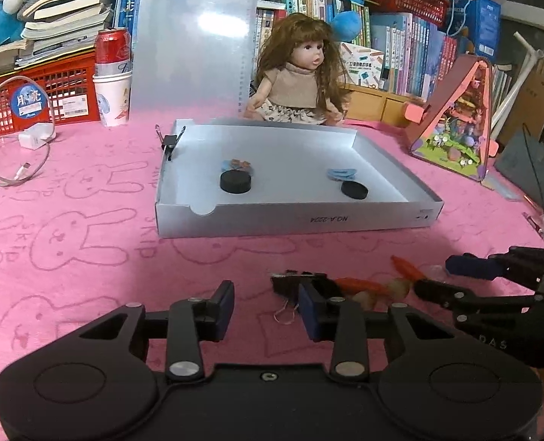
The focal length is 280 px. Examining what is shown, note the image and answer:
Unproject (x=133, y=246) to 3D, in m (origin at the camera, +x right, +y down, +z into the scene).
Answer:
(-0.114, 0.022, 0.214)

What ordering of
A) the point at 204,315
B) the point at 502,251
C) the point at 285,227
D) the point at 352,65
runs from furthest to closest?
the point at 352,65
the point at 502,251
the point at 285,227
the point at 204,315

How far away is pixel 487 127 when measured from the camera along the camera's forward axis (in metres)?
0.415

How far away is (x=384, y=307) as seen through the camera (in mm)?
199

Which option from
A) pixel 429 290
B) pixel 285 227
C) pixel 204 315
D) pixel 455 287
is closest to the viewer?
pixel 204 315

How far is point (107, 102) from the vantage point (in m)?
0.411

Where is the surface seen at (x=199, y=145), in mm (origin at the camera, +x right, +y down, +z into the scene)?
(-102, -105, 378)

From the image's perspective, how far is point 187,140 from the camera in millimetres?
389

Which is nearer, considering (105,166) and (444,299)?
(444,299)

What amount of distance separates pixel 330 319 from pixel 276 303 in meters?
0.099

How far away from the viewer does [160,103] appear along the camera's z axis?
0.453 meters

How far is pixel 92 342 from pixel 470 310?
20.7 cm

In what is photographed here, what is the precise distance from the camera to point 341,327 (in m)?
0.081

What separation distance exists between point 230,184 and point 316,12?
1.699 feet

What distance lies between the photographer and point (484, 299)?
0.478 ft

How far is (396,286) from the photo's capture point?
0.201m

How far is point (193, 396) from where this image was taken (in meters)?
0.051

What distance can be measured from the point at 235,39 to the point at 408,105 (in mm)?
361

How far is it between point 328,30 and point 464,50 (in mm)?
486

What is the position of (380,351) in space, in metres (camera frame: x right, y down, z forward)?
(0.072, 0.088, 0.164)

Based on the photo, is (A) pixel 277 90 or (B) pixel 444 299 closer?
(B) pixel 444 299

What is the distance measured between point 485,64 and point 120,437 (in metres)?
0.624

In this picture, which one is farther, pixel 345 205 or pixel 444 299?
pixel 345 205
